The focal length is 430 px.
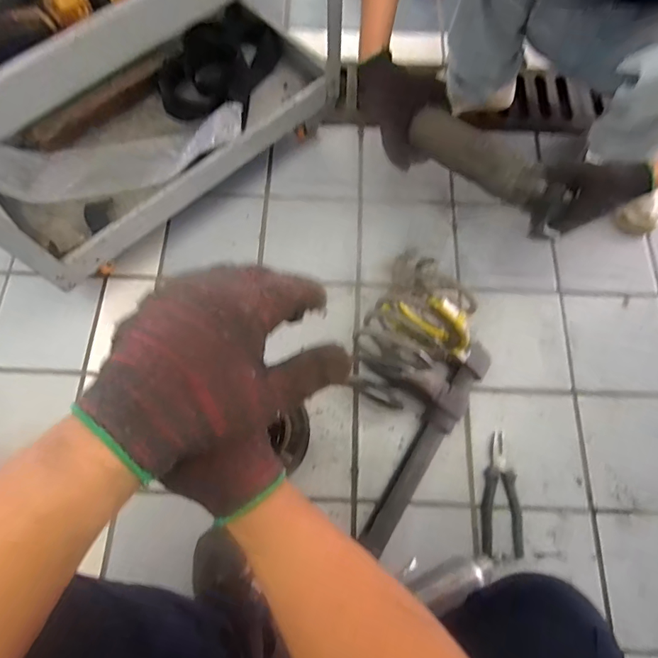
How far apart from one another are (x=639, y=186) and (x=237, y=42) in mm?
832

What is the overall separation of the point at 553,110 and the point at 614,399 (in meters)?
0.762

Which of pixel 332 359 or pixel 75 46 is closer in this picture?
pixel 332 359

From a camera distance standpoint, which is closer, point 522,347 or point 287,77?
point 522,347

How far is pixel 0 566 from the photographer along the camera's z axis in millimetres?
210

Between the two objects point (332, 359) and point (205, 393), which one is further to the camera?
point (332, 359)

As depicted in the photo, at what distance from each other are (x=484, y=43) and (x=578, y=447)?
2.914 feet

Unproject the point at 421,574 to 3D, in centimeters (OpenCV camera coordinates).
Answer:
(15.3, 40.6, 71.7)

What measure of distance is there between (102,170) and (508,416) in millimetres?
928

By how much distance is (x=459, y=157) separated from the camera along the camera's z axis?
0.767 meters

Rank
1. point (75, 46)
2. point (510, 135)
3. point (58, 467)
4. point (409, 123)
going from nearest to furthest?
point (58, 467) < point (75, 46) < point (409, 123) < point (510, 135)

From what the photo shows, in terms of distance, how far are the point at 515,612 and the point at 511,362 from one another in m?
0.501

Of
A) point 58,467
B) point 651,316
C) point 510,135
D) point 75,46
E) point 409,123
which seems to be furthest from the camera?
point 510,135

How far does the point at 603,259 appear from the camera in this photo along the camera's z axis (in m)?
0.981

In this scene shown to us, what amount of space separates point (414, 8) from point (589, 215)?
3.458ft

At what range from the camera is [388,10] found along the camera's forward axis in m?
0.737

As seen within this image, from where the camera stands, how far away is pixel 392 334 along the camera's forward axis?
869mm

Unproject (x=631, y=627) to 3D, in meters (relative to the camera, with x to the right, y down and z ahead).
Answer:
(0.513, 0.505, 0.735)

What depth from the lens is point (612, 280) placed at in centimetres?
95.8

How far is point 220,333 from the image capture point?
0.239 metres

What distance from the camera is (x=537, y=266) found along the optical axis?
3.019 ft

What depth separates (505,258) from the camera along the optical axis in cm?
92.9

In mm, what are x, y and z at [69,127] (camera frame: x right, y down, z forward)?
(-541, -420, 905)
